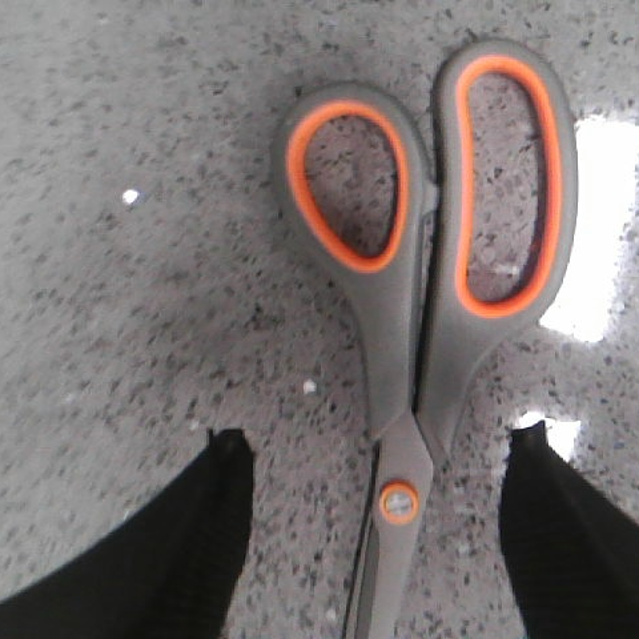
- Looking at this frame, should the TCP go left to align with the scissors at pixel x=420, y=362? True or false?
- false
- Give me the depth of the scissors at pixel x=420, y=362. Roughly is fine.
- 17 centimetres
